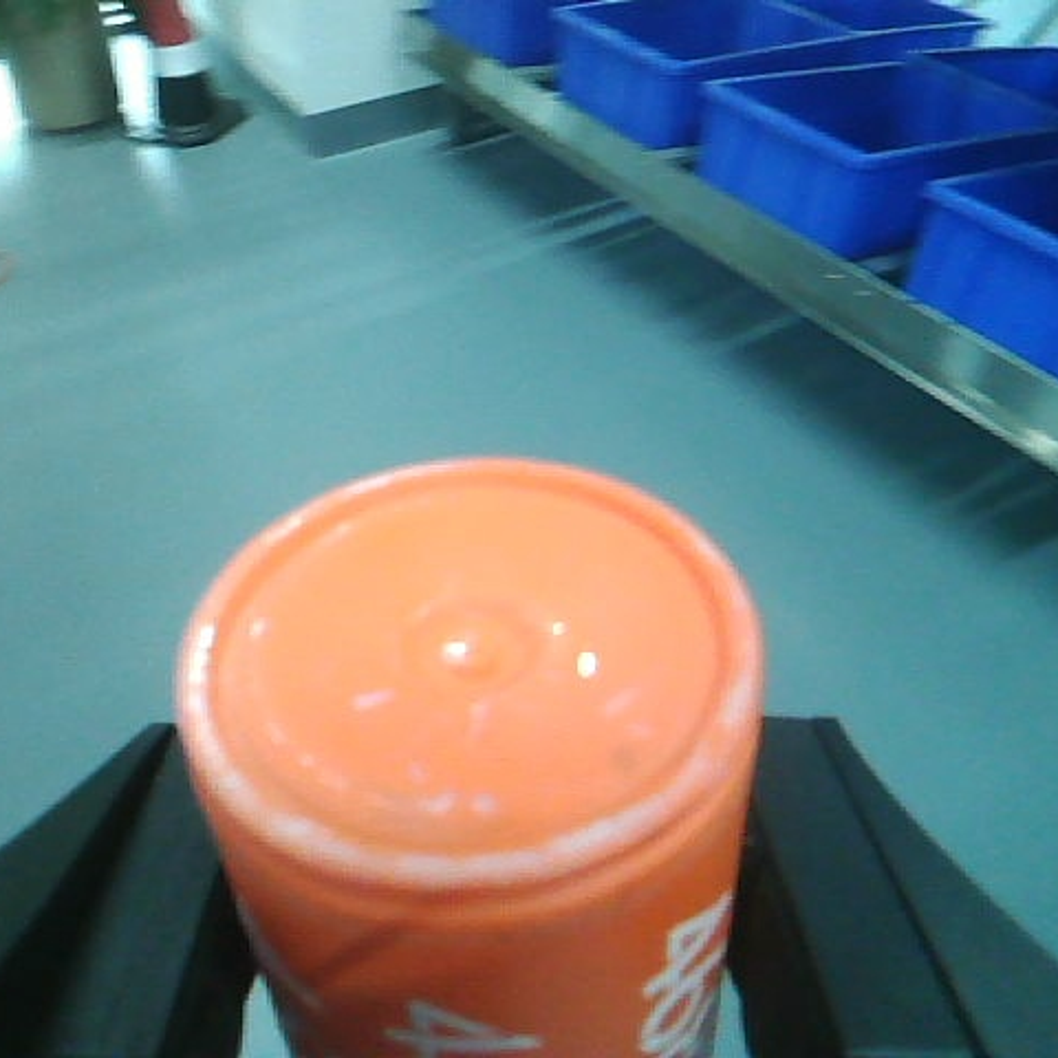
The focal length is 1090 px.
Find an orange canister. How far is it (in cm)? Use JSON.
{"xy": [468, 664], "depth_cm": 9.6}
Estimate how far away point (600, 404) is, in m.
1.921
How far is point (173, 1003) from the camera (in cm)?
8.8
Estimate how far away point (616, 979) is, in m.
0.090
